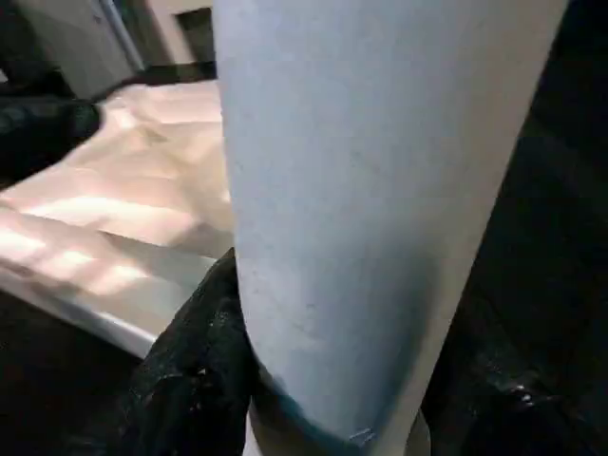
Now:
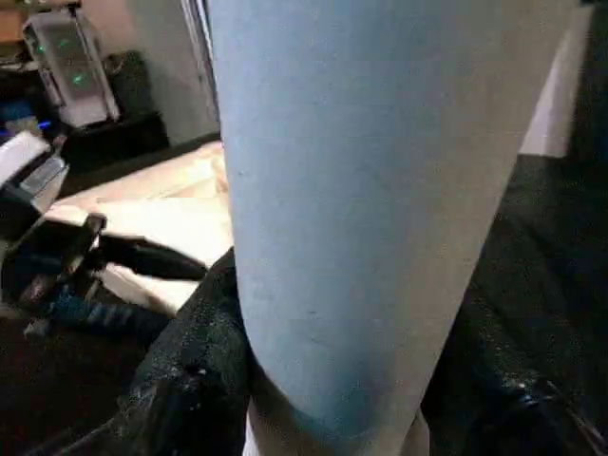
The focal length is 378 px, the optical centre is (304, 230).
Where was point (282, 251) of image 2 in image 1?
moved
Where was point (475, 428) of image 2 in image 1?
on the gripper
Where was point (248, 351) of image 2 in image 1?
on the gripper
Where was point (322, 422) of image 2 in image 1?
moved
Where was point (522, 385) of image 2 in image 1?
on the gripper
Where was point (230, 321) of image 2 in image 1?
on the gripper
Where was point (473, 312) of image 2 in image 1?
on the gripper
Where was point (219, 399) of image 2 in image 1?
on the gripper
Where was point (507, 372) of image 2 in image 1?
on the gripper
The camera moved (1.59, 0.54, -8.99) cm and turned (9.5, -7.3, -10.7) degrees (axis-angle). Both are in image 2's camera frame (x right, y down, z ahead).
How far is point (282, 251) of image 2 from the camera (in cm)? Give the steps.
Same point in image 1: it moved, so can't triangulate
Depth by eye ≈ 5.7 cm
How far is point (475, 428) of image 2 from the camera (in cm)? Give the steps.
Same point in image 1: it moves with the camera, so can't triangulate
Depth by eye ≈ 6.7 cm
